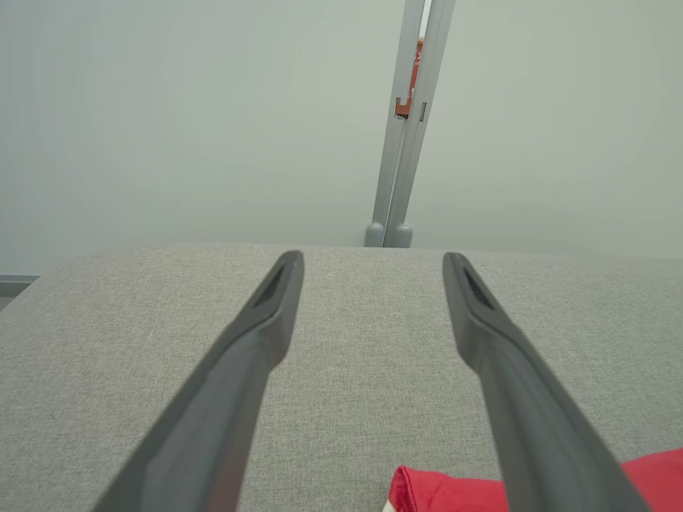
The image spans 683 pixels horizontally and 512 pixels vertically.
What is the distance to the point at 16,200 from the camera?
0.68 m

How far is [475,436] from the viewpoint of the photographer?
0.826 ft

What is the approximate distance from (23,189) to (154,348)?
0.62 meters

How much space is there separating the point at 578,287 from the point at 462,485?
1.071 feet

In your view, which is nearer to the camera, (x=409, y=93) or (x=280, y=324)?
(x=280, y=324)

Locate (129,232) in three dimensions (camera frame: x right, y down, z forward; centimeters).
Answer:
(-43.7, -5.0, 73.4)

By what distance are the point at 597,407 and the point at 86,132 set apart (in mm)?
821

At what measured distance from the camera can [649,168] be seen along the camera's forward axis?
28.45 inches

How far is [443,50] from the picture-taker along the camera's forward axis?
22.50 inches

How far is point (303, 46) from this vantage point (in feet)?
1.84

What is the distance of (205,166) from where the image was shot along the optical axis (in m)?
0.67

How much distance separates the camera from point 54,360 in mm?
287

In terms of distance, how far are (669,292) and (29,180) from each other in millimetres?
1064

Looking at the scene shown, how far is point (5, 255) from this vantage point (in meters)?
0.74

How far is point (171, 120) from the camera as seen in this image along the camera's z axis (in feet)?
2.02

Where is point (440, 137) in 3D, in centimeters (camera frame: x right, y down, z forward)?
(19.3, -23.2, 66.0)

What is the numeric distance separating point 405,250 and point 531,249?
20.00 inches

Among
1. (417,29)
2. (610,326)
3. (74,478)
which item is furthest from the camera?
(417,29)

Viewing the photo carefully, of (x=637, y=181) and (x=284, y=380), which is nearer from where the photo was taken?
(x=284, y=380)

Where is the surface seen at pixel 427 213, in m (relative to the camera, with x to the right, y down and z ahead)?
(0.191, -0.095, 0.758)

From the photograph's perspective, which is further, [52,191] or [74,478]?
[52,191]

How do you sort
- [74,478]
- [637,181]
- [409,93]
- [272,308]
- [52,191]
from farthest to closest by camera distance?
[637,181], [52,191], [409,93], [74,478], [272,308]

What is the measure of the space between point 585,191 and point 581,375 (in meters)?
0.61
